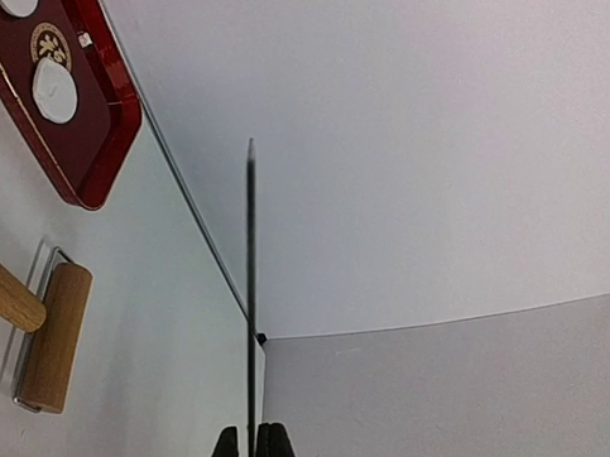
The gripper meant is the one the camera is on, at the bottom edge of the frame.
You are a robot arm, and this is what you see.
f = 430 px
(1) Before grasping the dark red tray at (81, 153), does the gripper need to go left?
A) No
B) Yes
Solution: B) Yes
